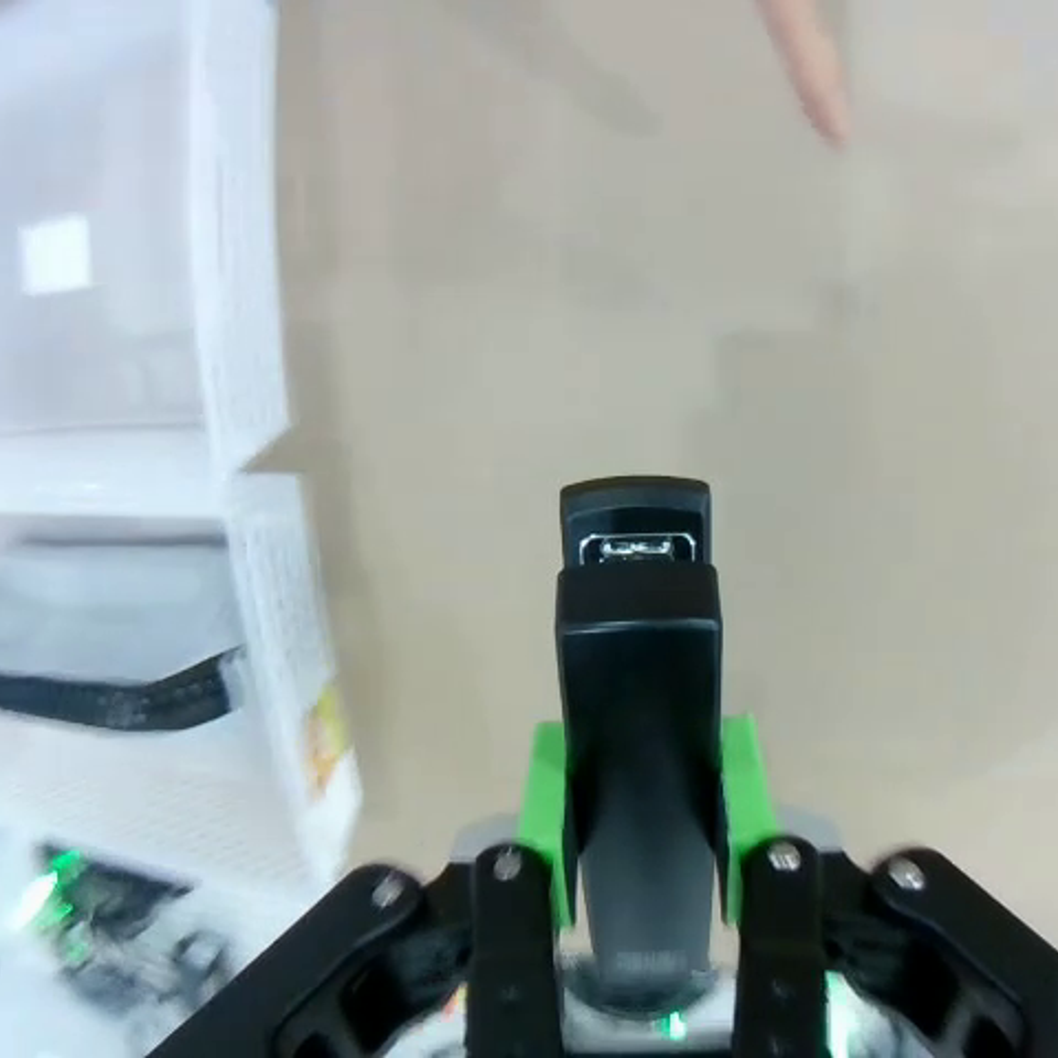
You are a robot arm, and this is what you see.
### Do you know how wide the black stapler located at (640,649) is, in centimetres?
2.4 cm

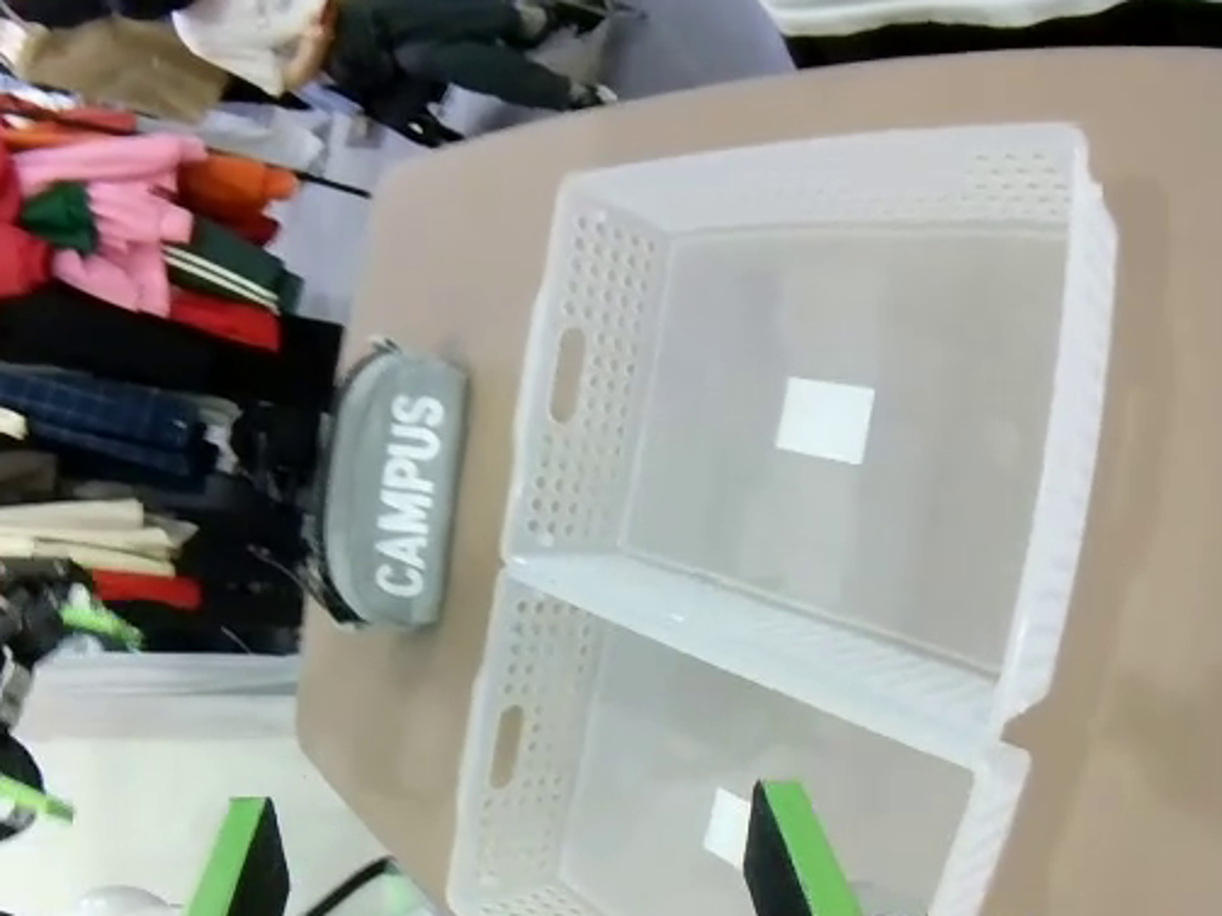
### Do you know how wide the pouch located at (392,492) is, in centimetres?
10.4 cm

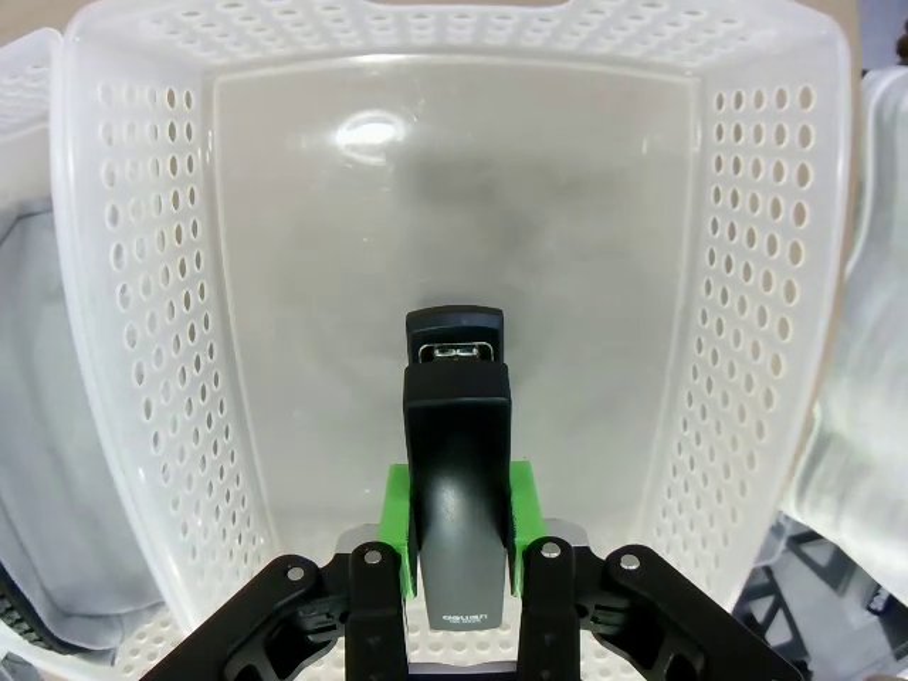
### Do you know how wide the stapler located at (457,470) is, in centimetres?
2.5 cm

